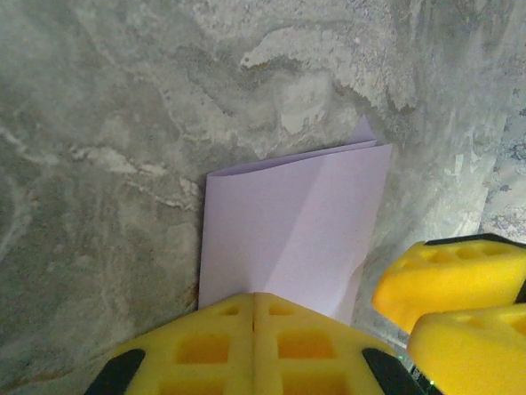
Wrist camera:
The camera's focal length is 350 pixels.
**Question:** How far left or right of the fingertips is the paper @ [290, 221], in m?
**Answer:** right 0.011m

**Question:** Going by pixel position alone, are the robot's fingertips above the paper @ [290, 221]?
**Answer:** no

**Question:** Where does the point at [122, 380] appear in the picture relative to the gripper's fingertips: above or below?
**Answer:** below

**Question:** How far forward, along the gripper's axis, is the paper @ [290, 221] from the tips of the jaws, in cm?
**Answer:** approximately 1.8cm

